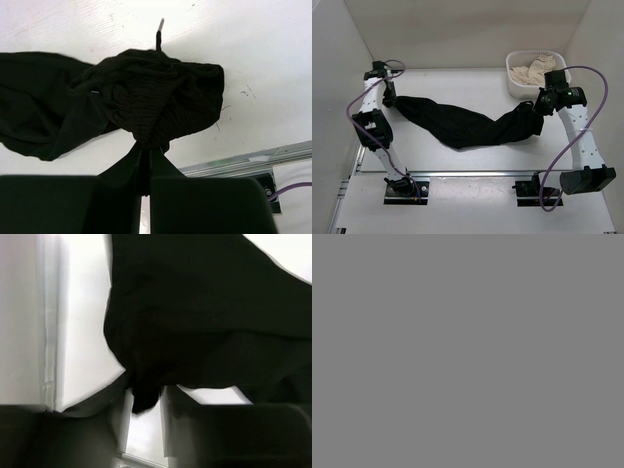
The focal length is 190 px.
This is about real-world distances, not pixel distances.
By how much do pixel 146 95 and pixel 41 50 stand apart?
0.35m

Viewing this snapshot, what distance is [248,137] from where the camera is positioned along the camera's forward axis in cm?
37.7

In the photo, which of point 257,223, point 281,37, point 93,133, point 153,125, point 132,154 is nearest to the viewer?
point 257,223

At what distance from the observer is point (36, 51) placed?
15.14 inches

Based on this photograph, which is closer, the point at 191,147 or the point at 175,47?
the point at 175,47

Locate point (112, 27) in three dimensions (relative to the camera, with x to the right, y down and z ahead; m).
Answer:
(-0.079, -0.168, 0.344)

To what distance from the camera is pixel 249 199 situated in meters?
0.03

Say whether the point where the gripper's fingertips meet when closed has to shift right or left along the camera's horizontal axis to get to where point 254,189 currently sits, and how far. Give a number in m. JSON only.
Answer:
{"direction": "right", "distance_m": 0.024}

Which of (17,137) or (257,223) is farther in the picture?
(17,137)

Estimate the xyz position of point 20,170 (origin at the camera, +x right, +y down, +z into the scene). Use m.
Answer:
(-0.376, 0.141, 0.522)

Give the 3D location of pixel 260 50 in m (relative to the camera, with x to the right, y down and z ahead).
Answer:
(0.176, -0.116, 0.319)

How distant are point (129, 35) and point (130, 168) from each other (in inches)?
12.39

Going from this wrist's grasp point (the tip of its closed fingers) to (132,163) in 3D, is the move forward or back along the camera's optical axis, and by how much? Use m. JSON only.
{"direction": "back", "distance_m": 0.057}

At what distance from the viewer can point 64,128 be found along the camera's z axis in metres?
0.40

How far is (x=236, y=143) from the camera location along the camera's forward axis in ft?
1.27

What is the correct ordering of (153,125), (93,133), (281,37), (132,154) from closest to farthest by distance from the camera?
(132,154) → (153,125) → (281,37) → (93,133)

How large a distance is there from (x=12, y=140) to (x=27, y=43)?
0.23 m

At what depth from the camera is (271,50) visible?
1.038ft

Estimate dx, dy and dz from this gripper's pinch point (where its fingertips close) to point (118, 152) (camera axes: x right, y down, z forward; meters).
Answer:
(-0.080, 0.060, 0.293)

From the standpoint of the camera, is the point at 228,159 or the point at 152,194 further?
the point at 228,159

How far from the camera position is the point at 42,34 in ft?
1.22

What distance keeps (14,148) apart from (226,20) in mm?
535

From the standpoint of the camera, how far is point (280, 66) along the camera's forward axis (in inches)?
12.70

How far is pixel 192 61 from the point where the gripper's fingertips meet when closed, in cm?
24.0

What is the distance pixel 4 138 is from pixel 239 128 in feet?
1.75

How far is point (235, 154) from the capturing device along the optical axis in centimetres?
39.5

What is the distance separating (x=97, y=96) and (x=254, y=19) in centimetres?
30.2
